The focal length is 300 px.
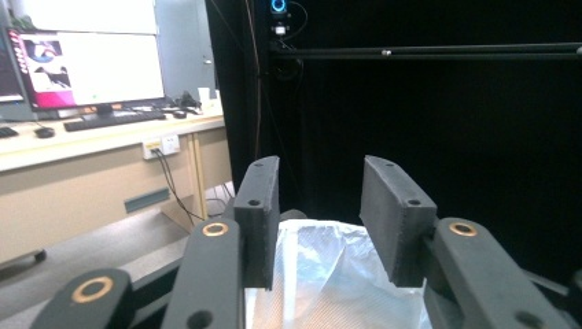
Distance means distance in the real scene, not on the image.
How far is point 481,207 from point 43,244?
163.6 centimetres

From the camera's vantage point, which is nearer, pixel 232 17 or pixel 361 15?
pixel 361 15

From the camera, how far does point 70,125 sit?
1352 millimetres

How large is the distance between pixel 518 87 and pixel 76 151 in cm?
153.5

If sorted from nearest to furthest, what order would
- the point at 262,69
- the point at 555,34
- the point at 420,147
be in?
the point at 555,34 → the point at 420,147 → the point at 262,69

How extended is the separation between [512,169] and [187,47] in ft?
14.485

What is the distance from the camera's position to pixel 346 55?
1106 millimetres

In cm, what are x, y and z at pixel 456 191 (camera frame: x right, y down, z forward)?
(56.0, 9.0, 100.6)

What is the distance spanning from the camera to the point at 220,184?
1742mm

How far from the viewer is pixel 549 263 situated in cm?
87.0

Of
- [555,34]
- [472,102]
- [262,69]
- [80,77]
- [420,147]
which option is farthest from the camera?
[80,77]

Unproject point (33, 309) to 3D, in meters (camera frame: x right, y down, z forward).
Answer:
(-1.116, 0.627, 1.283)

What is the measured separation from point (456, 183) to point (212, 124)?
1.174m

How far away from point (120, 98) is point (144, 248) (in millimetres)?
842

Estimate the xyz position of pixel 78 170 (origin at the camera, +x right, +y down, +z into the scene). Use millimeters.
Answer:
(-868, 24, 1208)

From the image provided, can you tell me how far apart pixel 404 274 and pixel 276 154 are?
1.410 m

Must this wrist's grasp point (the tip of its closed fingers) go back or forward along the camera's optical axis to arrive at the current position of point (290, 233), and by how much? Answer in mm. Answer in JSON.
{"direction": "forward", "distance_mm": 201}

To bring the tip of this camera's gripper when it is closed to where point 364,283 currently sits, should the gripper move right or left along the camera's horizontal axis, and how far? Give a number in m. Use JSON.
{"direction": "right", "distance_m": 0.066}

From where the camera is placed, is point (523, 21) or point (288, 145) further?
point (288, 145)

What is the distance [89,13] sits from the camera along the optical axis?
10.843 ft

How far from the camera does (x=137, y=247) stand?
169.5cm

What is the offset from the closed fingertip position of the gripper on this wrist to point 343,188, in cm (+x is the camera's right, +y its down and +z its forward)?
(22.8, 10.0, 123.9)

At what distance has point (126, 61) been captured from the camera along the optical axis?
1.549 m

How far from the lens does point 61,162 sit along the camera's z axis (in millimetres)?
1158

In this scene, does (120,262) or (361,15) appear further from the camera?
(120,262)

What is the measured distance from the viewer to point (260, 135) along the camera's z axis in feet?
4.599

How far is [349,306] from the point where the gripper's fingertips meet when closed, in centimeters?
26.1
